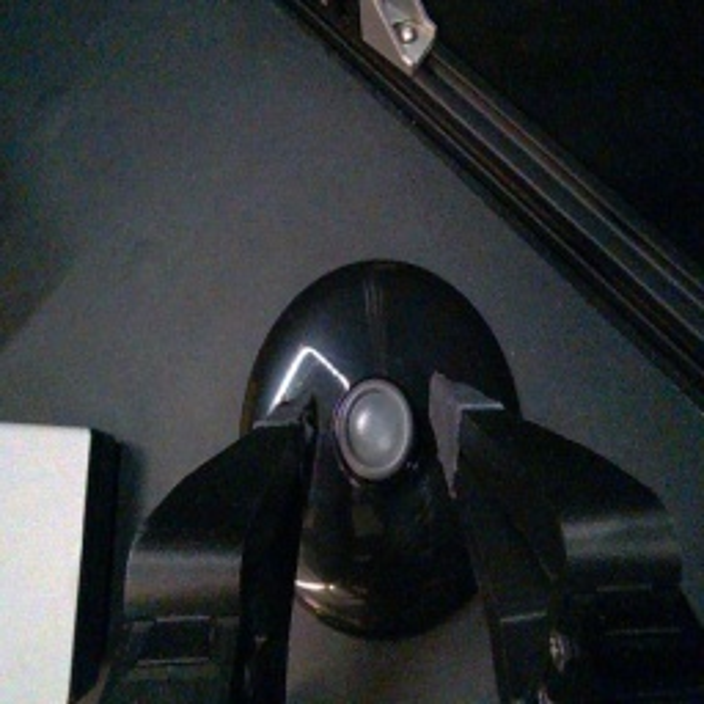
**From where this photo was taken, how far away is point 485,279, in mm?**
The distance between the lens and point 485,279 is 188 millimeters.

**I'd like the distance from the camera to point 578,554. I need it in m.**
The distance from the camera to point 578,554 is 0.071 meters.

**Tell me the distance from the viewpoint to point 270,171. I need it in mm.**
The z-distance from the camera to point 270,171 is 213 millimeters.

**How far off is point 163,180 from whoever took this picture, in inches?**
Point 163,180 appears at a camera distance of 8.7 inches.

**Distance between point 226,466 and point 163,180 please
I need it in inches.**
The segment joining point 226,466 and point 163,180 has a length of 6.6 inches.

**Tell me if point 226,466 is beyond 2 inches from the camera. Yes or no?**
Yes.

